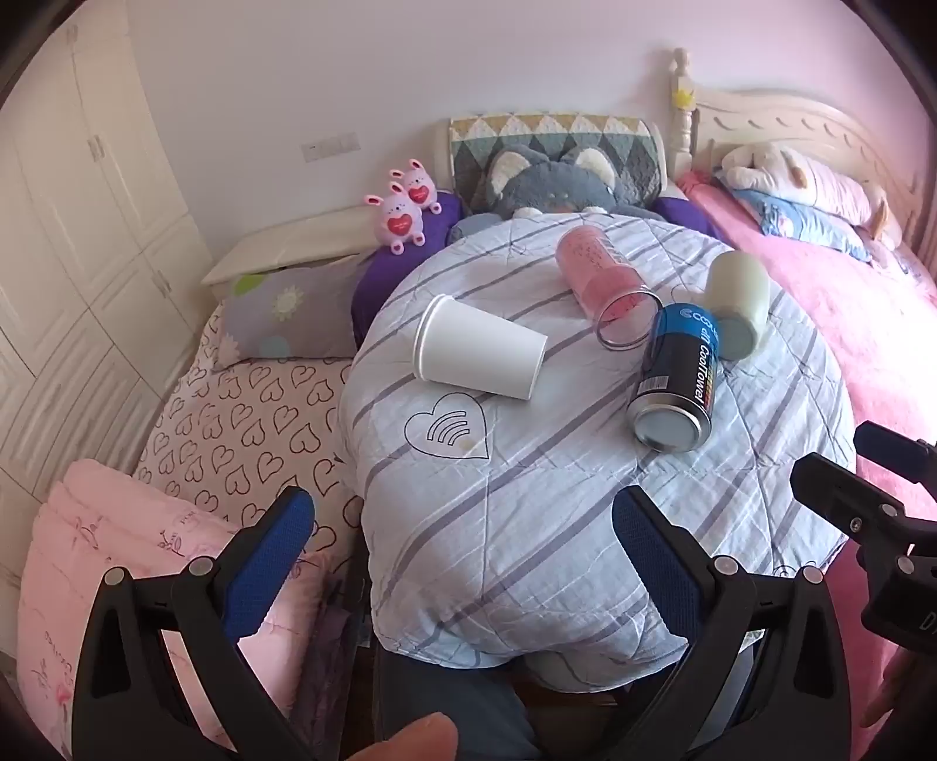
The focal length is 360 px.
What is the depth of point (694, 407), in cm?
19.9
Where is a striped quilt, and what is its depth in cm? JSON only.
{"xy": [499, 558], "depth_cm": 21.4}
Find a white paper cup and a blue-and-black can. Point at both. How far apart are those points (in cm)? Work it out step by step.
White paper cup: pixel (467, 347), depth ≈ 26.8 cm
Blue-and-black can: pixel (672, 405), depth ≈ 20.6 cm
Offset across the image ≈ 13.9 cm
Depth offset = 26.8 − 20.6 = 6.2 cm
Total distance = √(offset across the image² + depth offset²) = √(13.9² + 6.2²) = 15.2 cm
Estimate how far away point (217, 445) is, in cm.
87.9
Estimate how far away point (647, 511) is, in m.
0.090
